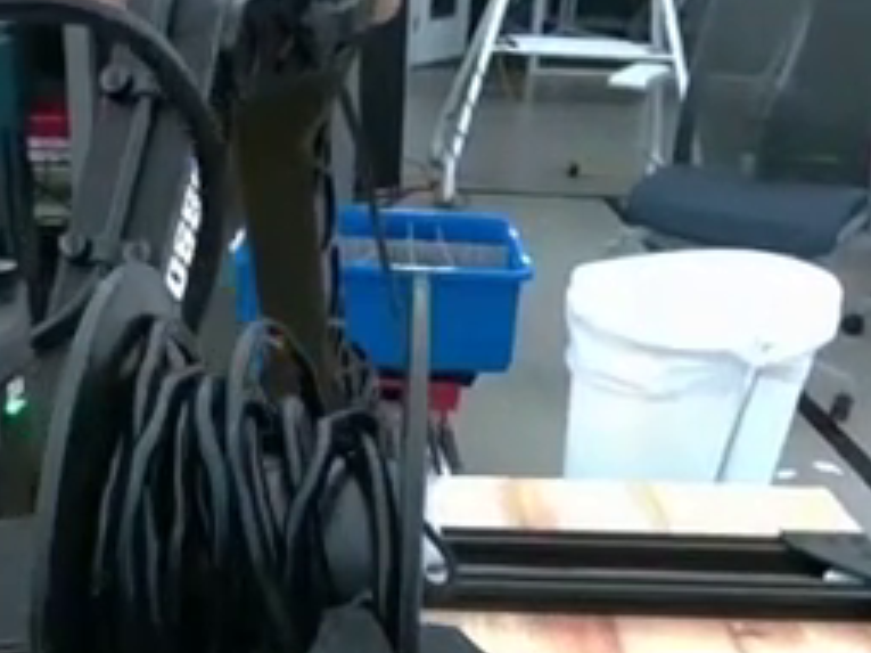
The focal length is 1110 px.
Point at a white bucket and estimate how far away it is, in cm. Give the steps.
Location: (701, 364)
Endpoints: (568, 367), (811, 367)
Size in pixels = 811 - 568 = 243 px
Real size ≈ 39.7 cm
Depth = focal length · real size / size in pixels = 1110 · 39.7 / 243 = 181.3 cm
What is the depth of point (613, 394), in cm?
178.1
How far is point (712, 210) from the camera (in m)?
2.486
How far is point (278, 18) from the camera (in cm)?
42.3
